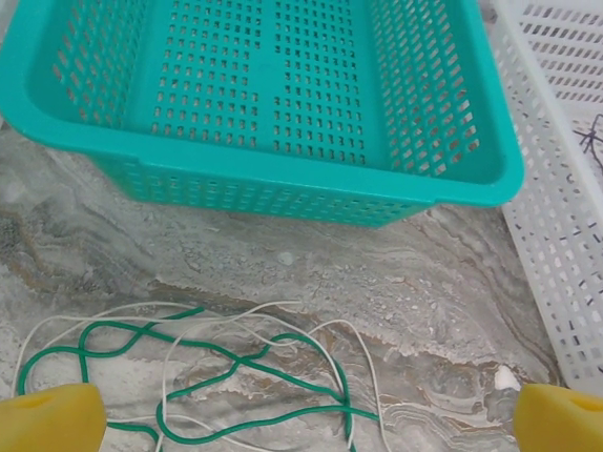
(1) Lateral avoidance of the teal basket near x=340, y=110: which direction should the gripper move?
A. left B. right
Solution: A
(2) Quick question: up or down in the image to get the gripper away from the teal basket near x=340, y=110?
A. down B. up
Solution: A
